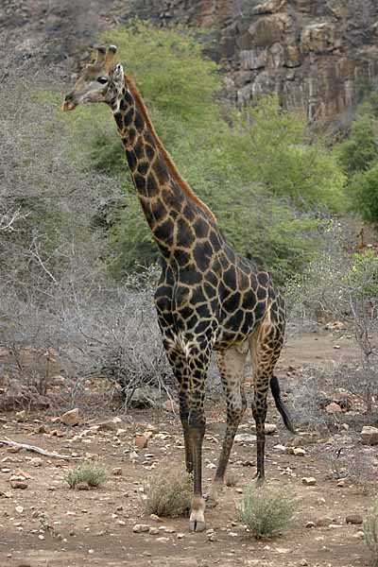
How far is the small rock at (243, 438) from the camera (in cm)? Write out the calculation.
Endpoints: (234, 437), (255, 439)
Physical span ≈ 19.8 cm
Apparent span = √((255 - 234)² + (439 - 437)²) = 21 px
Focal length ≈ 1900 px
Depth = focal length · physical span / apparent span = 1900 · 19.8 / 21 = 1791.4 cm
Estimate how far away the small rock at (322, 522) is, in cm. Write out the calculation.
Endpoints: (315, 523), (331, 521)
Physical span ≈ 11.0 cm
Apparent span = √((331 - 315)² + (523 - 521)²) = 16 px
Depth = focal length · physical span / apparent span = 1900 · 11.0 / 16 = 1306.2 cm
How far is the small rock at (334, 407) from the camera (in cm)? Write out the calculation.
Endpoints: (325, 408), (341, 408)
Physical span ≈ 16.5 cm
Apparent span = 341 - 325 = 16 px
Depth = focal length · physical span / apparent span = 1900 · 16.5 / 16 = 1959.4 cm
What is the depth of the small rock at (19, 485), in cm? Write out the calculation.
Endpoints: (10, 484), (27, 485)
Physical span ≈ 12.6 cm
Apparent span = √((27 - 10)² + (485 - 484)²) = 17 px
Depth = focal length · physical span / apparent span = 1900 · 12.6 / 17 = 1408.2 cm
